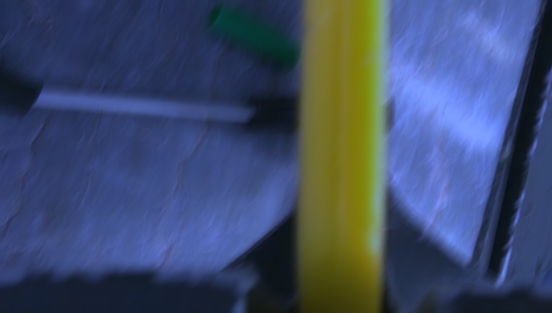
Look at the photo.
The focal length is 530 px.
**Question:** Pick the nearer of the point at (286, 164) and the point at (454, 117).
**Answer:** The point at (286, 164)

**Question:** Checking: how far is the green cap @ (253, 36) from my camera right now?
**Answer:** Approx. 0.224 m

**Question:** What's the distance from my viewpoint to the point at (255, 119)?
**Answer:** Approx. 0.230 m

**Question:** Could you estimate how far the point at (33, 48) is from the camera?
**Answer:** Approx. 0.186 m

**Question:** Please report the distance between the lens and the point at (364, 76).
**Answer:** Approx. 0.057 m

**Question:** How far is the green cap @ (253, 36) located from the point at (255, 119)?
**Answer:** Approx. 0.035 m

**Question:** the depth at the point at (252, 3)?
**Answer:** Approx. 0.232 m

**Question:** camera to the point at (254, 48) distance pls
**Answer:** Approx. 0.227 m

